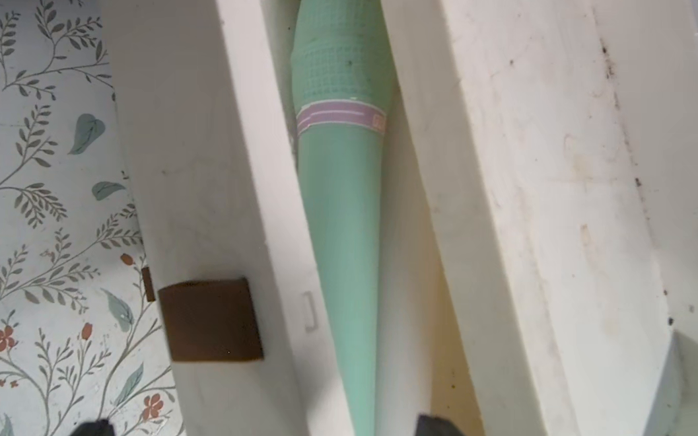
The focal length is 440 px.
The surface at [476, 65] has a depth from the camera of 13.1 centimeters.
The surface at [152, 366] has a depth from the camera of 29.4 centimeters.
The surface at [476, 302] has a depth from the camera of 13.7 centimeters.
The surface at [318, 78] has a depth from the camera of 15.4 centimeters.
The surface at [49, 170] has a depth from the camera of 25.5 centimeters.
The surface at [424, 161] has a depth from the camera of 13.6 centimeters.
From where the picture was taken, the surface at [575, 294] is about 18.4 centimeters away.
